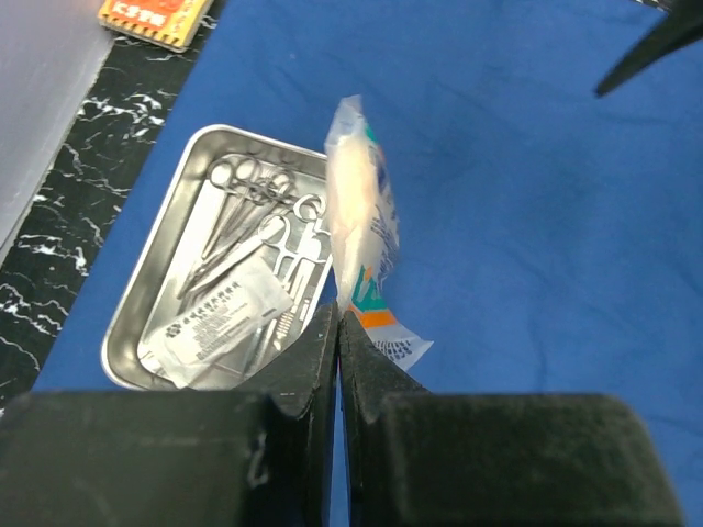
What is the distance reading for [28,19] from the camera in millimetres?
390

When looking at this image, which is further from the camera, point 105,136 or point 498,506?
point 105,136

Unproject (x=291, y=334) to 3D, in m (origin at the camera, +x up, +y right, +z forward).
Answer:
(-0.061, -0.046, 0.387)

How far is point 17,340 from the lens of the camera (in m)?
0.410

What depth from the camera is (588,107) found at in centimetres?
40.0

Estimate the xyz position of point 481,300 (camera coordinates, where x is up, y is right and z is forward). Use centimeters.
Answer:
(-3.0, 12.1, 37.8)

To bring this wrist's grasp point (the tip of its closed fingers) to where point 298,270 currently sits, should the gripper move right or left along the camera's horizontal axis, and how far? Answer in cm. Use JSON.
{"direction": "left", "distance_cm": 3.9}

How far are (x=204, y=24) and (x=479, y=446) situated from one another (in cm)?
52.8

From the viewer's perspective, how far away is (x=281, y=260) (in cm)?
39.7

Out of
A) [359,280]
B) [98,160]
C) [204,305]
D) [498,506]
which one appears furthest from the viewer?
[98,160]

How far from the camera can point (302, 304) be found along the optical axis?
38.9 cm

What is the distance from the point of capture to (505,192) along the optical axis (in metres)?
0.392

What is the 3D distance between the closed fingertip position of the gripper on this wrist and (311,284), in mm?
245

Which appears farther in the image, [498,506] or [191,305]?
[191,305]

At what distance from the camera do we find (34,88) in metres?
0.416

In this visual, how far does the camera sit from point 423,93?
0.415 meters

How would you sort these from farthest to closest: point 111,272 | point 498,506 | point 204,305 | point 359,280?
point 111,272, point 204,305, point 359,280, point 498,506

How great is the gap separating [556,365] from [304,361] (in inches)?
13.14

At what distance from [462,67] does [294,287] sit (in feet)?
0.877

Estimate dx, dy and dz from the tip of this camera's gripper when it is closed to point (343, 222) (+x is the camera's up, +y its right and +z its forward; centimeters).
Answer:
(3.5, 0.2, 0.9)

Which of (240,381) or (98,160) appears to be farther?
(98,160)

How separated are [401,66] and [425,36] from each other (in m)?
0.040

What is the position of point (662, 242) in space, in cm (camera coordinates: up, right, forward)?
(2.1, 28.1, 37.4)

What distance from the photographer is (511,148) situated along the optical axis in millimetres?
399

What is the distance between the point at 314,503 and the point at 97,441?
0.153 feet

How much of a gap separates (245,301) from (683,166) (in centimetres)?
41.2

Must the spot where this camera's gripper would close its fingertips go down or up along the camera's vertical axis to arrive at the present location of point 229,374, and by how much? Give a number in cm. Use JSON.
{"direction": "down", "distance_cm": 7.8}
